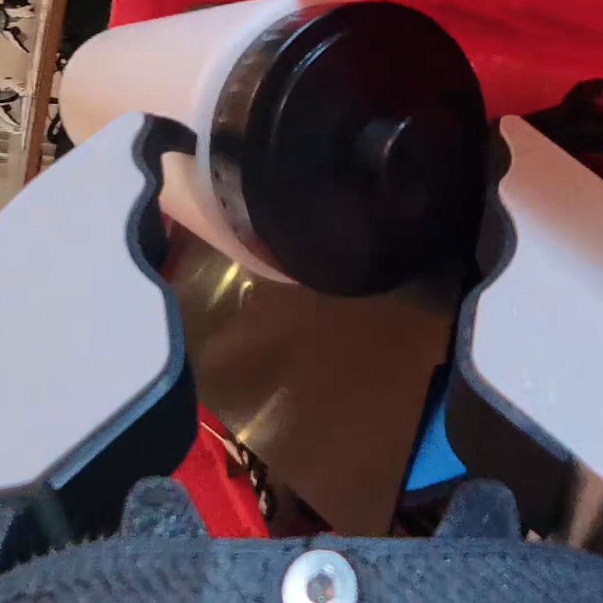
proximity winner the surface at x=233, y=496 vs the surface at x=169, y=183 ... surface at x=169, y=183
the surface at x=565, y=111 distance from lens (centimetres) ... 13.7
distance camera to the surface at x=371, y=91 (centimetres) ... 11.6
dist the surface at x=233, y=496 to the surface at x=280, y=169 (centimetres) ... 19.4
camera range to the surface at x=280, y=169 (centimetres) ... 11.6
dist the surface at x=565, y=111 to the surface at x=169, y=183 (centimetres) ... 9.5
